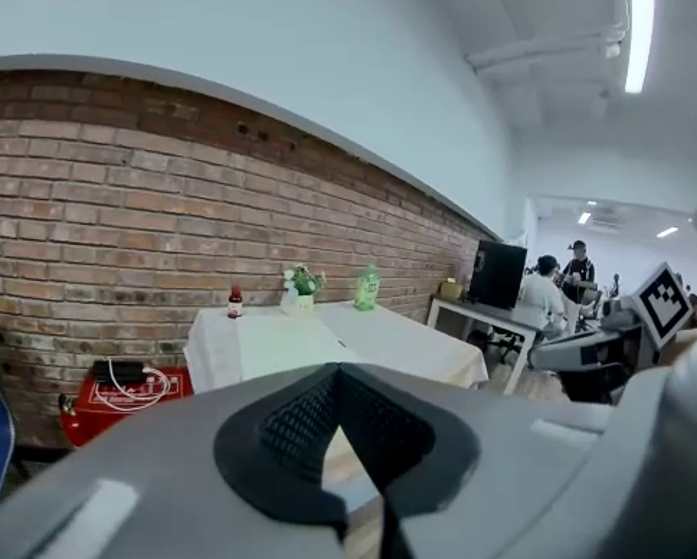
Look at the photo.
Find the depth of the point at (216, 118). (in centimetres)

~51.7 centimetres

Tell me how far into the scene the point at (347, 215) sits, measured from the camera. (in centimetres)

~96.2 centimetres

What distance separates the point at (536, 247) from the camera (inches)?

~152.3 inches

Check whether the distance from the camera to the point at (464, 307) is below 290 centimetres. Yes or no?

yes

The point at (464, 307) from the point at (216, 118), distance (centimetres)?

~177.1 centimetres

